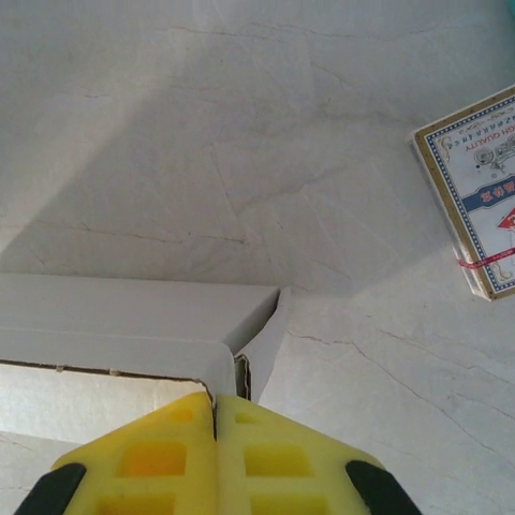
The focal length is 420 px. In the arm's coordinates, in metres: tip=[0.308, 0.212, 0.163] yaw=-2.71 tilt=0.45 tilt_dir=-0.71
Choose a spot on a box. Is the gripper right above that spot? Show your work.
Box: pixel (487, 156)
Going straight down, the gripper lands at: (222, 399)
Error right in the image ~ 0.104 m
Error up in the image ~ 0.075 m
Image right, in the arm's axes = (cos(yaw), sin(yaw)) = (cos(-2.71), sin(-2.71)) = (-0.908, -0.418)
Image up, in the arm's axes = (-sin(yaw), cos(yaw)) = (0.418, -0.908)
Move = error right * image right + error up * image up = 0.104 * (-0.908, -0.418) + 0.075 * (0.418, -0.908) = (-0.063, -0.112) m
New position = tip + move = (0.308, 0.212) + (-0.063, -0.112) = (0.245, 0.100) m
Distance to move = sqrt((-0.063)**2 + (-0.112)**2) = 0.129 m
Lined up (within 0.02 m)? 0.129 >= 0.02, so no
